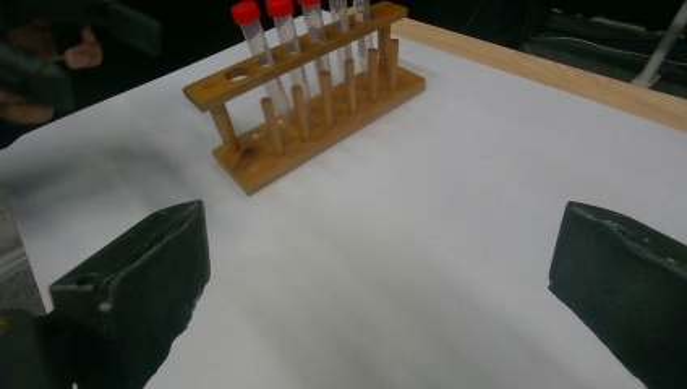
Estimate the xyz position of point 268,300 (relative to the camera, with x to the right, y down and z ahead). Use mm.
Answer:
(-53, 75, 248)

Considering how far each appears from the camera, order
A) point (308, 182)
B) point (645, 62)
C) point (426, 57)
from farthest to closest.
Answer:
point (645, 62), point (426, 57), point (308, 182)

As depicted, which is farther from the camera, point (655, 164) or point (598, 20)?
point (598, 20)

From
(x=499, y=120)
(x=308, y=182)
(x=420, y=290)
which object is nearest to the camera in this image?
(x=420, y=290)

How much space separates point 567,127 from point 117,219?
434 millimetres

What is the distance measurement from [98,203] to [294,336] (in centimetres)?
23.5

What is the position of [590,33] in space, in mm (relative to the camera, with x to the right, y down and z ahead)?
(1219, -792, 1719)

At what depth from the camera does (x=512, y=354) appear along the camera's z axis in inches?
8.34

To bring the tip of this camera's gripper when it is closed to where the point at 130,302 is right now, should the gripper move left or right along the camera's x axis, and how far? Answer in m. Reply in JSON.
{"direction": "left", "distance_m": 0.045}

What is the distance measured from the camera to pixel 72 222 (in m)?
0.312

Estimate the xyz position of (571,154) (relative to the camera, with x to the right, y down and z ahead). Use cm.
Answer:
(21.0, -3.6, 32.1)

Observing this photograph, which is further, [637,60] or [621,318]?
[637,60]

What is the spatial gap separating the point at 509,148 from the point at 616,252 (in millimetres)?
292

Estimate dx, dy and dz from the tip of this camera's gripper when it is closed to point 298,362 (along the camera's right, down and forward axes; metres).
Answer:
(-0.036, 0.098, 0.106)

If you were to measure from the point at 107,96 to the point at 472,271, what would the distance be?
0.536 meters

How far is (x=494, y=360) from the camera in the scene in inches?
8.28

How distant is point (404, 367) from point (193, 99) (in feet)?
0.812

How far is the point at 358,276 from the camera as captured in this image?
25.6cm

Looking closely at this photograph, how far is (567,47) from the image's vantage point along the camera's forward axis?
1.646 meters

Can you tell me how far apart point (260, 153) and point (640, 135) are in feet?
1.185

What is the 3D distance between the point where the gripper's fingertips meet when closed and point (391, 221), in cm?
17.9

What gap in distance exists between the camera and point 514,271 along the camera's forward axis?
24.8 cm

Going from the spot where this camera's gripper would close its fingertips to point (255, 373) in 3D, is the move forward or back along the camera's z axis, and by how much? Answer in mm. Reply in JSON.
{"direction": "forward", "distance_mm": 103}

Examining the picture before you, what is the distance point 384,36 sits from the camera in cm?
37.4

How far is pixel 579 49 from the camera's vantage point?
1.630 m

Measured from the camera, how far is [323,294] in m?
0.248

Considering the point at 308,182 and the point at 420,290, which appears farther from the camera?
the point at 308,182
